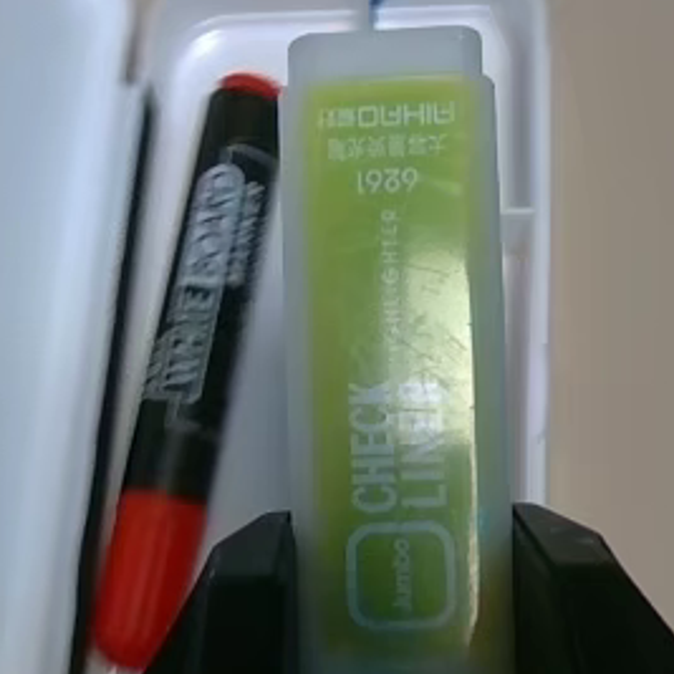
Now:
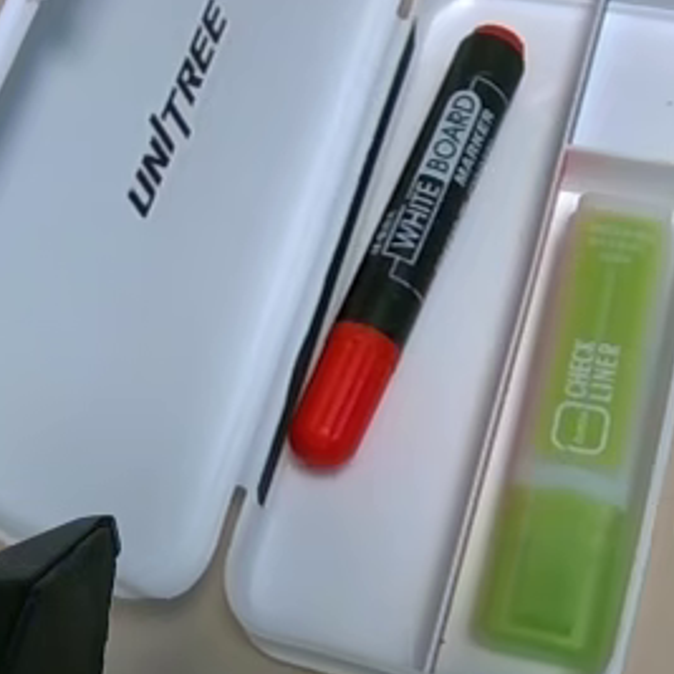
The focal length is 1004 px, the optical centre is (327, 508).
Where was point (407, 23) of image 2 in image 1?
[139, 90]
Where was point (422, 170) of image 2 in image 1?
[187, 278]
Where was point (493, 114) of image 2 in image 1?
[262, 186]
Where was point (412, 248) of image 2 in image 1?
[193, 380]
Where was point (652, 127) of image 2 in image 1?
hidden
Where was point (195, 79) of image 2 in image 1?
out of view
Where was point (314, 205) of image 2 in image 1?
[67, 346]
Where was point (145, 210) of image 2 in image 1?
out of view
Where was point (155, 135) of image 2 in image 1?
out of view
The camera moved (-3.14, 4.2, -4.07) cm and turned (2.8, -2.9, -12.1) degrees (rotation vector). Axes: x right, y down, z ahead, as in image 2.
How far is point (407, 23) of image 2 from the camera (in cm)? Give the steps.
In image 1: (139, 90)
Lens distortion: small
Corrected for the turn = (139, 90) rotated by (-2.8, 2.9, 12.1) degrees = (278, 125)
Parallax in x = 278 - 407 = -129 px
Pixels from centre = 278 - 327 = -49 px
Depth = (focal length * move right - pixels from centre * move ahead) / parallax = (1004 * (-3.14) - (-49) * (-4.07)) / (-129) = (-3152.56 - 199.43) / (-129) = -3351.99 / (-129) = 26.0 cm
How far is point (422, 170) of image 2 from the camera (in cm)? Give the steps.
In image 1: (187, 278)
Lens distortion: small
Corrected for the turn = (187, 278) rotated by (-2.8, 2.9, 12.1) degrees = (285, 311)
Parallax in y = 311 - 170 = 141 px
Pixels from centre = 311 - 508 = -197 px
Depth = (focal length * move down - pixels from centre * move ahead) / parallax = (1004 * 4.2 - (-197) * (-4.07)) / 141 = (4216.8 - 801.79) / 141 = 3415.01 / 141 = 24.2 cm
